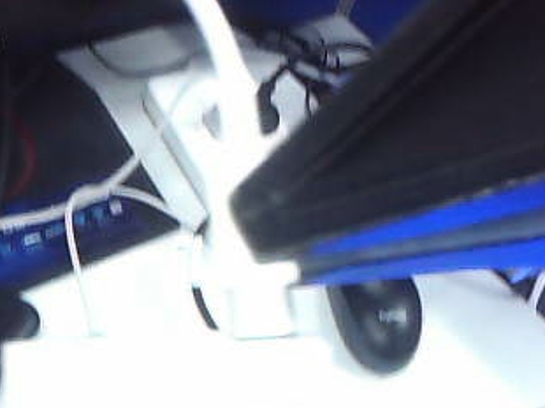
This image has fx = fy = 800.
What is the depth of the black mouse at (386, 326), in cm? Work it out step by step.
Physical size ≈ 5.6 cm
Endpoints: (339, 332), (421, 322)
Apparent size = √((421 - 339)² + (332 - 322)²) = 83 px
Distance = focal length × physical size / apparent size = 800 × 5.6 / 83 = 54.0 cm
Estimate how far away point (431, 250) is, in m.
0.10
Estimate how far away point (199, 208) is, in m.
0.59
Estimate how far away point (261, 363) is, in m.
0.09
